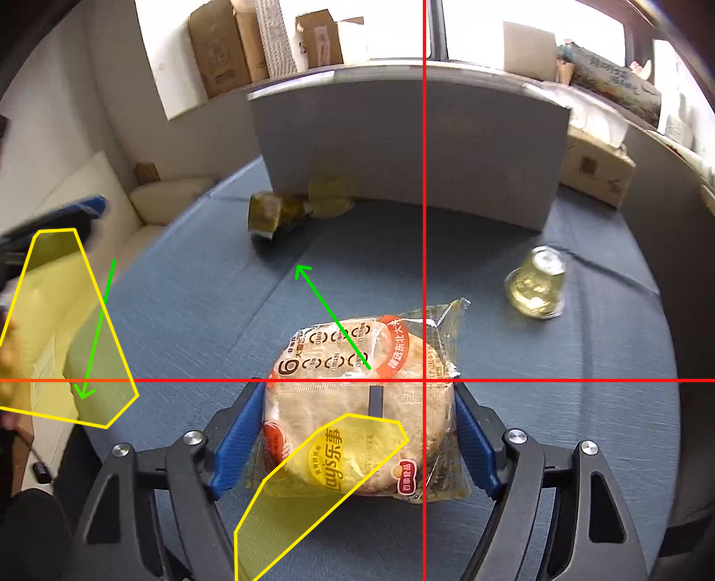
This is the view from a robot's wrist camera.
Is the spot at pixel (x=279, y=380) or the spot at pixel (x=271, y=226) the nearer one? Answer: spot at pixel (x=279, y=380)
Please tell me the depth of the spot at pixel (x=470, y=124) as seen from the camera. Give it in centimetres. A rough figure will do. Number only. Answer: 16
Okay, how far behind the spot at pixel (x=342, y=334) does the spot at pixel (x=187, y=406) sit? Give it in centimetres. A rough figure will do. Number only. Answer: 3
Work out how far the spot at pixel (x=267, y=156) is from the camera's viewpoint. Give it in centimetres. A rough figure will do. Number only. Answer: 25
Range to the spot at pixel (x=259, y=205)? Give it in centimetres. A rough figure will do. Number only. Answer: 21
